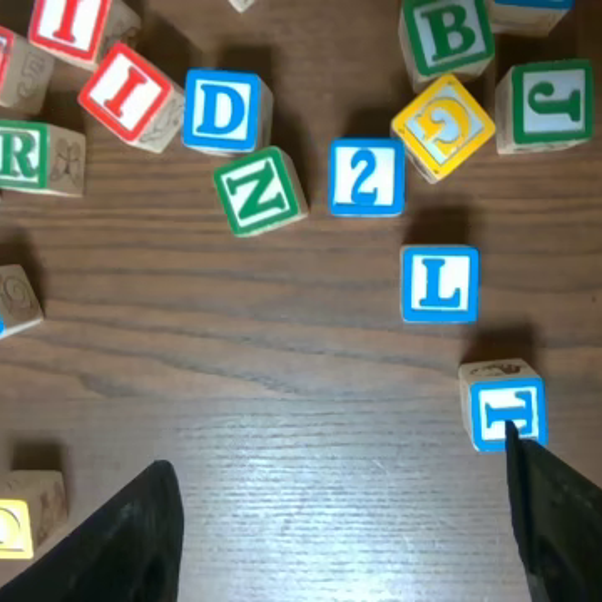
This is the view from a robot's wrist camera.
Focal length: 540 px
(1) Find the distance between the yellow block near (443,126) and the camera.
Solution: 0.209 m or so.
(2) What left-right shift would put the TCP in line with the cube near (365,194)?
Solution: Around 0.013 m right.
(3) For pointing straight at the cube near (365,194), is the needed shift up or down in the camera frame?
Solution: Go up to aim at the cube near (365,194).
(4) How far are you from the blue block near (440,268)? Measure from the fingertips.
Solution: Looks like 0.138 m.
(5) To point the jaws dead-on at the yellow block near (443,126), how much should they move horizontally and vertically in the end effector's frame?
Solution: You'd move 0.043 m right and 0.045 m up.
